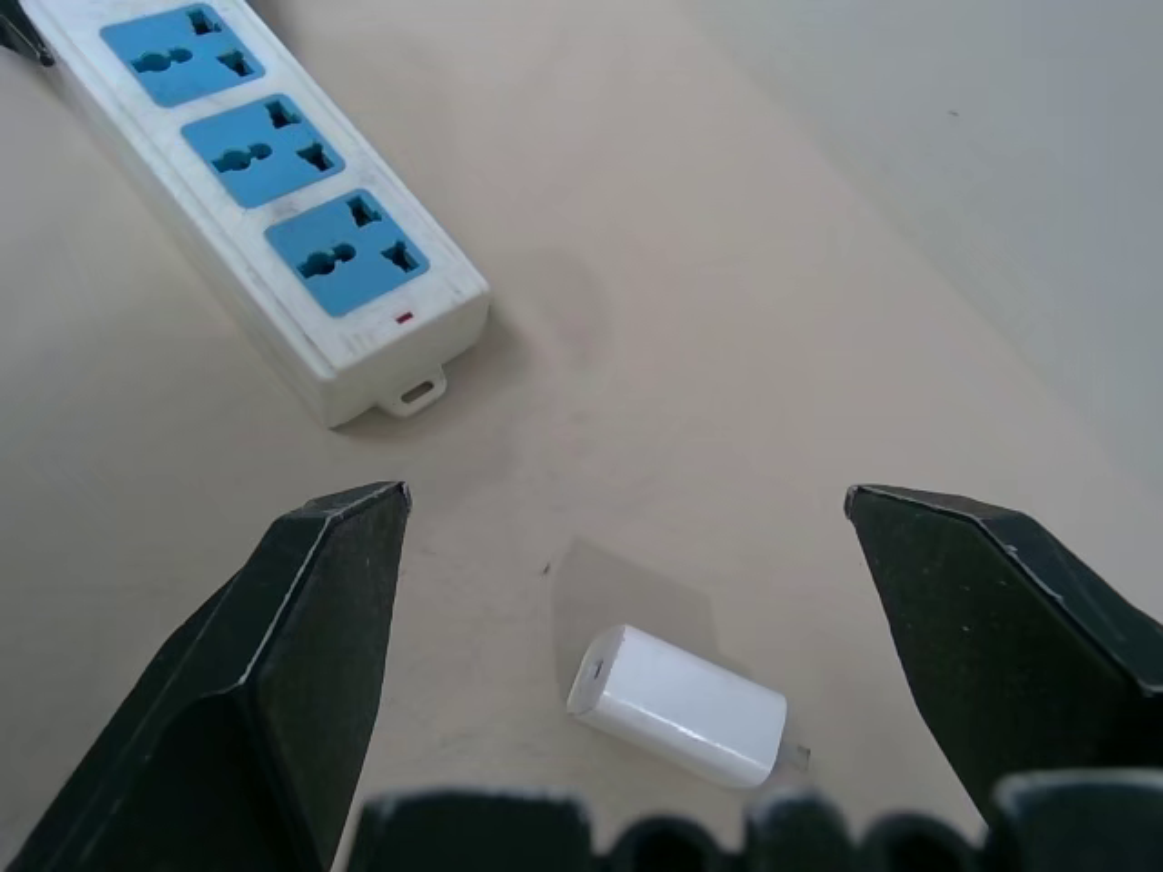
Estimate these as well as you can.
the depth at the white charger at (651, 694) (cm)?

Roughly 17.6 cm

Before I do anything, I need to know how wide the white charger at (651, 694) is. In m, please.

Roughly 0.025 m

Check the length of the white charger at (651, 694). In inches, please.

Roughly 2.1 in

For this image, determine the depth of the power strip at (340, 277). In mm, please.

Roughly 193 mm

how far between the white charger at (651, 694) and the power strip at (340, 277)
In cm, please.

Roughly 13.6 cm

